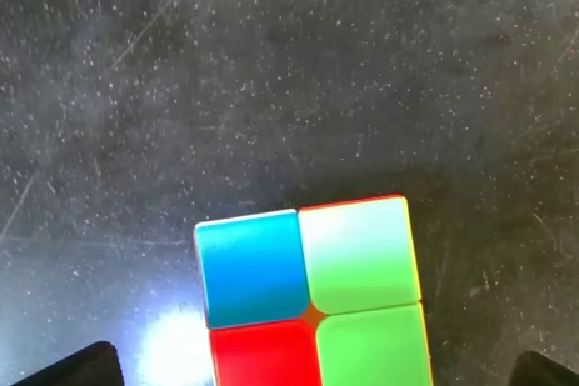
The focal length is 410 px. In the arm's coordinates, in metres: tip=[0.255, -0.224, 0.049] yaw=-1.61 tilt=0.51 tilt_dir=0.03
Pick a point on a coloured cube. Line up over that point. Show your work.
Coloured cube: at (249, 245)
Spot straight below the gripper: (316, 354)
Gap right in the picture ≈ -0.016 m
Gap up in the picture ≈ 0.026 m
Picture right, in the arm's axes = (cos(yaw), sin(yaw)) = (cos(-1.61), sin(-1.61)) = (-0.039, -0.999)
Picture up, in the arm's axes = (-sin(yaw), cos(yaw)) = (0.999, -0.039)
Move = gap right * picture right + gap up * picture up = -0.016 * (-0.039, -0.999) + 0.026 * (0.999, -0.039) = (0.027, 0.015) m
Target = tip + move = (0.255, -0.224) + (0.027, 0.015) = (0.282, -0.209) m
Length of the move = sqrt(0.027^2 + 0.015^2) = 0.031 m
Lined up before the move (within 0.02 m)? 0.031 >= 0.02, so no
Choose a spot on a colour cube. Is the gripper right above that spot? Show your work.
Colour cube: at (315, 322)
Spot straight below the gripper: (316, 354)
Gap right in the picture ≈ 0.000 m
Gap up in the picture ≈ 0.010 m
Picture right, in the arm's axes = (cos(yaw), sin(yaw)) = (cos(-1.61), sin(-1.61)) = (-0.039, -0.999)
Picture up, in the arm's axes = (-sin(yaw), cos(yaw)) = (0.999, -0.039)
Move = gap right * picture right + gap up * picture up = 0.000 * (-0.039, -0.999) + 0.010 * (0.999, -0.039) = (0.010, 0.000) m
Target = tip + move = (0.255, -0.224) + (0.010, 0.000) = (0.265, -0.224) m
Length of the move = sqrt(0.010^2 + 0.000^2) = 0.010 m
Lined up (within 0.02 m)? 0.010 < 0.02, so yes
